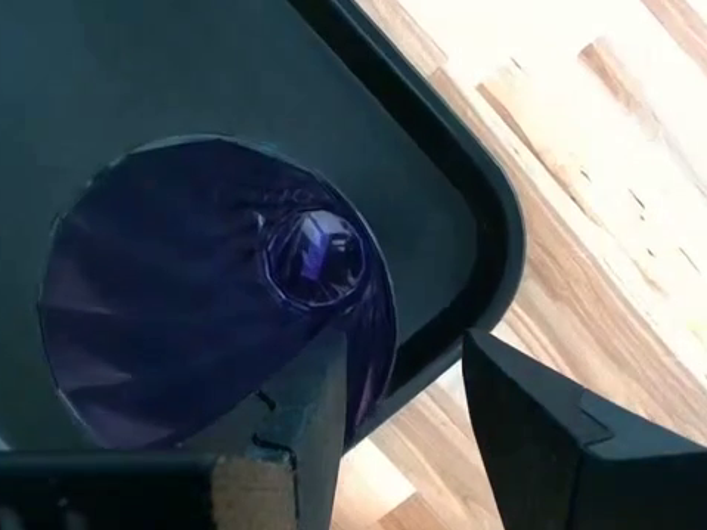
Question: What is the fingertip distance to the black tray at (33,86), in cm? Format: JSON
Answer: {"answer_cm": 28.9}

